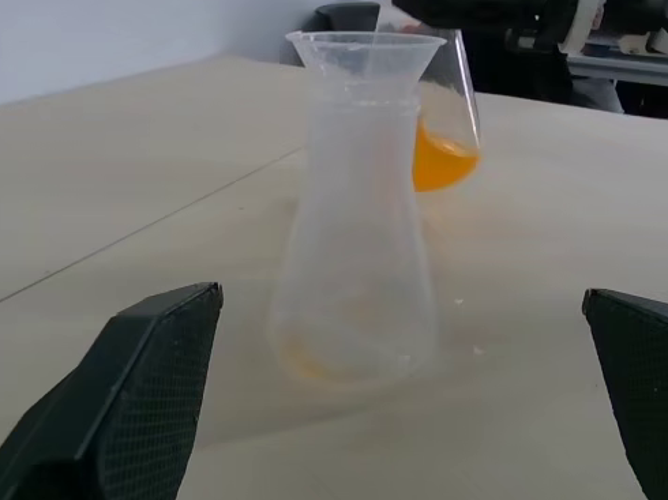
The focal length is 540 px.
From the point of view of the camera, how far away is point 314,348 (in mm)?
260

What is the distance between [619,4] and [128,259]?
0.32 meters

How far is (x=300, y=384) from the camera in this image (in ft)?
0.79

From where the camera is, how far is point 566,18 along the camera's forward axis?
0.26 metres

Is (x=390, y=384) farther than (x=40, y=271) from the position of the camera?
No

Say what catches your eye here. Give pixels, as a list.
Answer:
- funnel (363, 57)

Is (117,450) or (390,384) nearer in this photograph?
(117,450)

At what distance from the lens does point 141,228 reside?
0.39 metres

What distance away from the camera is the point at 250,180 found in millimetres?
464

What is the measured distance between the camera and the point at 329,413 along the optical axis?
0.745 feet

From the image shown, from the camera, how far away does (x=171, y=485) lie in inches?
2.97

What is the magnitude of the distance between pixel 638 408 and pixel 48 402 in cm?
8.2

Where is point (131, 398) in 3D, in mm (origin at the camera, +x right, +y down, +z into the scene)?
(-24, 18, 65)

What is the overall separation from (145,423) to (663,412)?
0.07 m

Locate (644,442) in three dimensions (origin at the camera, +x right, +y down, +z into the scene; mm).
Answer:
(47, 29, 77)

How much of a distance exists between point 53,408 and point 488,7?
0.28m

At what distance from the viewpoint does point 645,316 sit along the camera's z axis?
0.08m

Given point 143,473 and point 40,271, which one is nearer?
point 143,473
